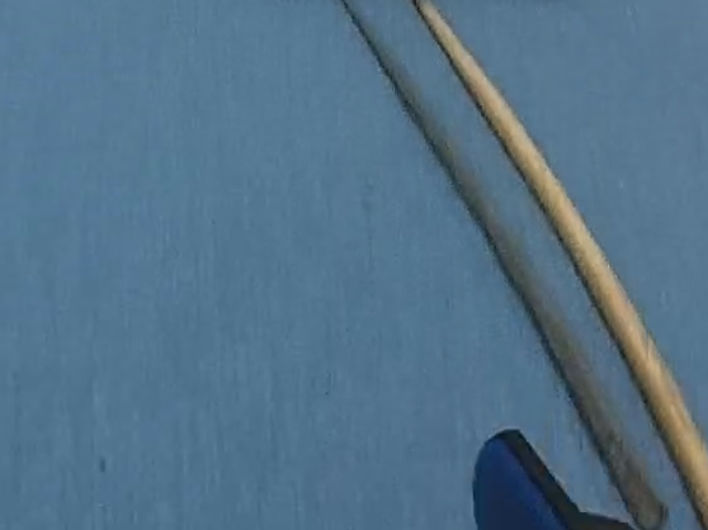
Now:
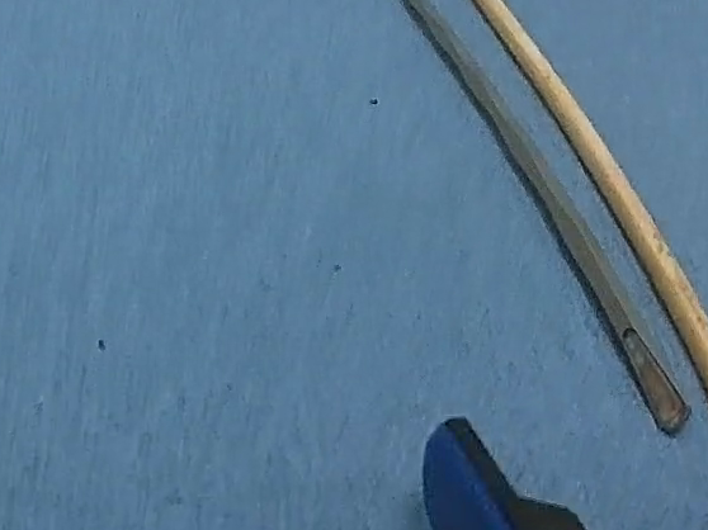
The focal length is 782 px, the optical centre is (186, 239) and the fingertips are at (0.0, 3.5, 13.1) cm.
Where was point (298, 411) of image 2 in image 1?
[293, 521]
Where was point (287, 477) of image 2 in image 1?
out of view
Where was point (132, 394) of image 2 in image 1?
[133, 509]
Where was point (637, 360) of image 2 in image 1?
[618, 465]
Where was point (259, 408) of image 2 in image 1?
[254, 520]
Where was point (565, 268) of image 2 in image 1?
[550, 371]
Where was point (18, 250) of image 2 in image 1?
[23, 356]
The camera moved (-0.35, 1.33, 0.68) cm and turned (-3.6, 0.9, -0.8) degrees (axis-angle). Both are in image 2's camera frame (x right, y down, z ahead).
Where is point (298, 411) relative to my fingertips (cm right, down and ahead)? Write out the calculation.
Same point in image 1: (293, 521)
Lens distortion: too large to triangulate
Depth by eye: about 14.0 cm
Right of the camera = (x - centre x) * depth / focal length = (298 - 186) * 14.0 / 782 = 2.0 cm
Down from the camera = (y - centre y) * depth / focal length = (411 - 239) * 14.0 / 782 = 3.1 cm
Offset = (right, down, depth) - fingertips = (2.0, 3.1, 14.0) - (0.0, 3.5, 13.1) = (2.0, -0.4, 0.9) cm
Between the fingers? maybe
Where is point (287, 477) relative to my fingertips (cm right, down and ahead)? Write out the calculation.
Same point in image 1: out of view, so can't triangulate
Depth by eye: about 13.1 cm
Right of the camera: about 1.8 cm
Down from the camera: about 4.1 cm
Offset = (right, down, depth) - fingertips = (1.8, 4.1, 13.1) - (0.0, 3.5, 13.1) = (1.8, 0.6, 0.0) cm
Between the fingers? yes
